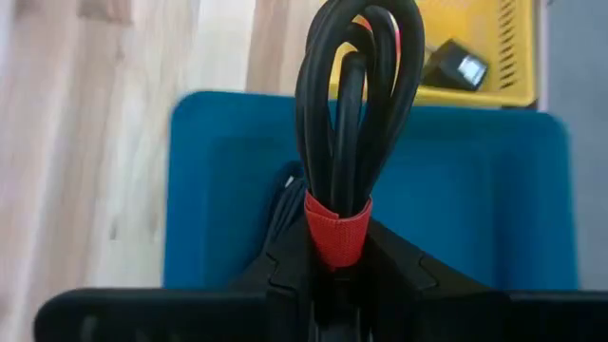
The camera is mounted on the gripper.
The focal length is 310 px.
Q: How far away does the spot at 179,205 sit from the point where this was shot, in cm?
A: Roughly 18.4 cm.
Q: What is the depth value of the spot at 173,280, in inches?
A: The depth is 6.9 in.
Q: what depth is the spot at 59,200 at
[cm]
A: 21.9 cm or so.
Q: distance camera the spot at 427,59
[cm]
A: 25.6 cm from the camera.
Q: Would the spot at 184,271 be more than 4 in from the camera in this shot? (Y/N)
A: Y
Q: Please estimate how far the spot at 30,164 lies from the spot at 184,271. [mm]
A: About 139 mm, straight-line.
